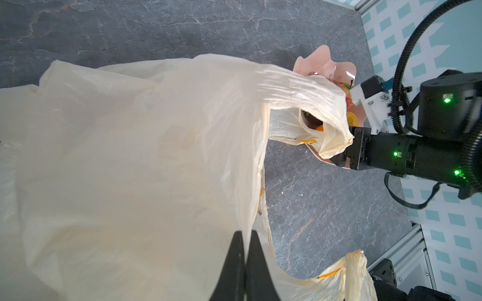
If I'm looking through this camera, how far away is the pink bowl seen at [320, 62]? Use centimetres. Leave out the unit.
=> 38.8
